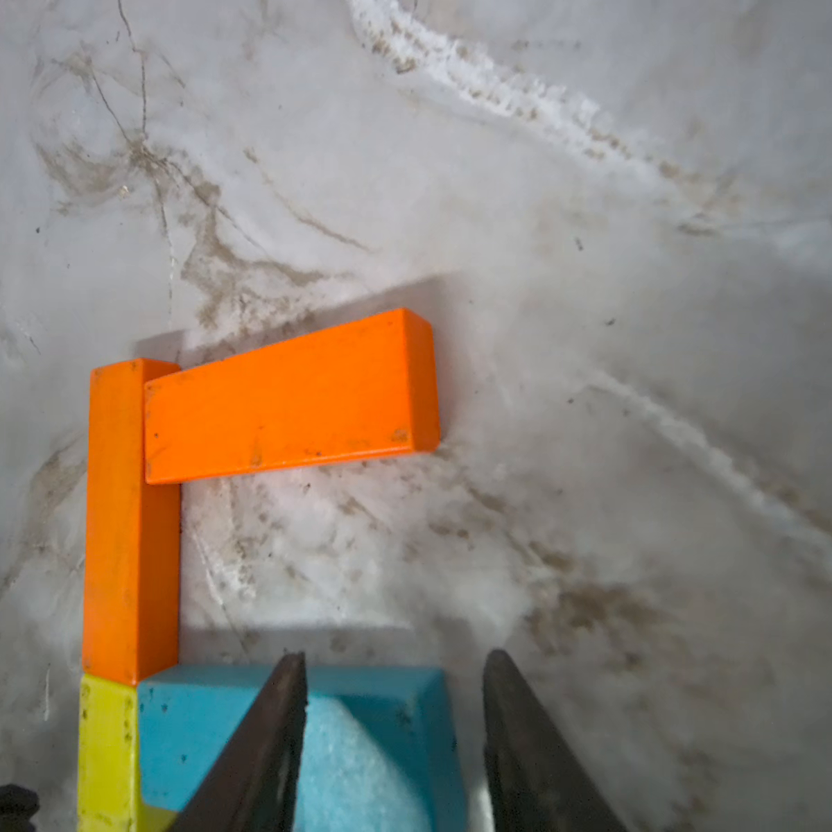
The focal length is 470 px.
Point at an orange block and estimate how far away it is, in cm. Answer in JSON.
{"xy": [130, 608], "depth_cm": 13.5}
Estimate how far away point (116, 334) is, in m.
0.17
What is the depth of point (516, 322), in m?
0.10
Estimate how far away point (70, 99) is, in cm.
20.4
